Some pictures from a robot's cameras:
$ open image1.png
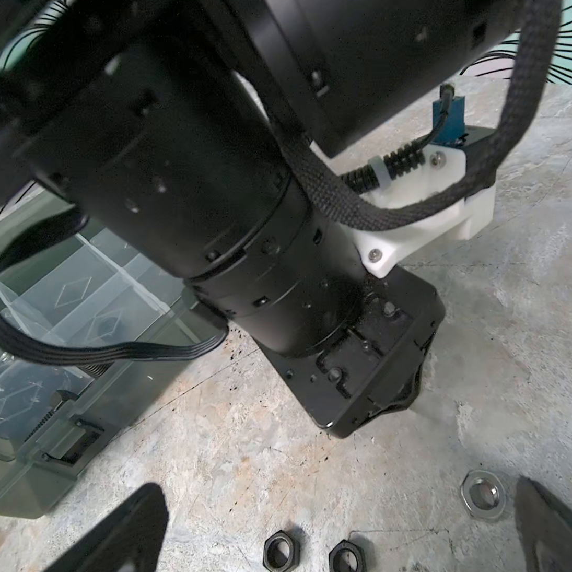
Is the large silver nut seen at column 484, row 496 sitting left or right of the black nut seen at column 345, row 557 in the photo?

right

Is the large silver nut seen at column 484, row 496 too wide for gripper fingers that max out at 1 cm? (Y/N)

Y

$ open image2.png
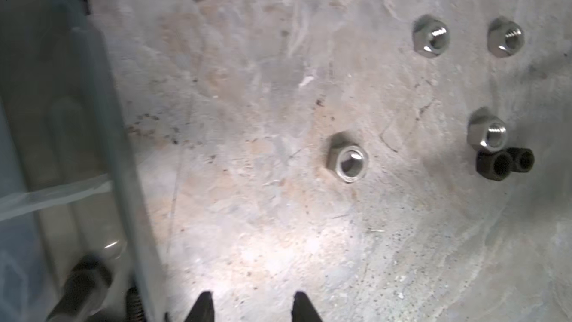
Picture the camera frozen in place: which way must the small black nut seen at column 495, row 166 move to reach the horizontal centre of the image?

left

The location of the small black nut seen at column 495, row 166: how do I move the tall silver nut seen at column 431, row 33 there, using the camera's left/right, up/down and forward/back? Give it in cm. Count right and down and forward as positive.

6.0, 9.0, 1.7

